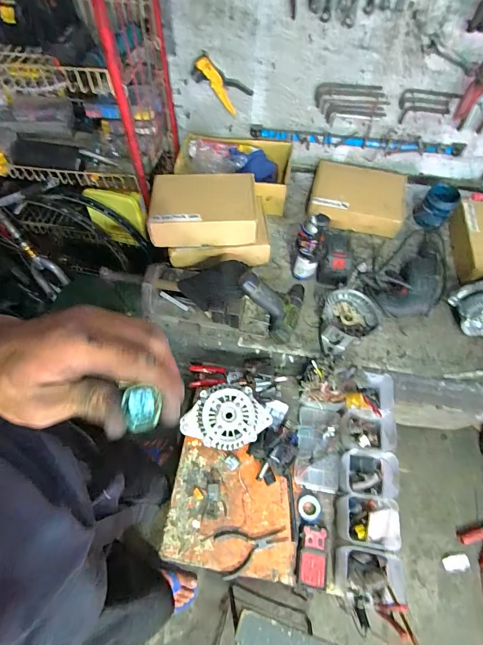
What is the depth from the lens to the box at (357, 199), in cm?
108.4
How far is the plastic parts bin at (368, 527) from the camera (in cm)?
70.8
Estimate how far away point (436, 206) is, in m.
0.997
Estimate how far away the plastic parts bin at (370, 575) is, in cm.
65.9
